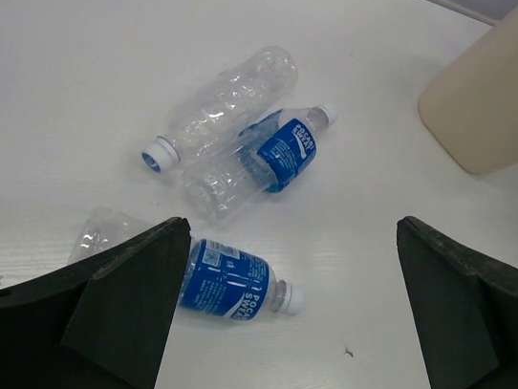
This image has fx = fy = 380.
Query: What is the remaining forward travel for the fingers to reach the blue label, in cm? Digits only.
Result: 5.8
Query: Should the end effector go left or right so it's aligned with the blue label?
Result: left
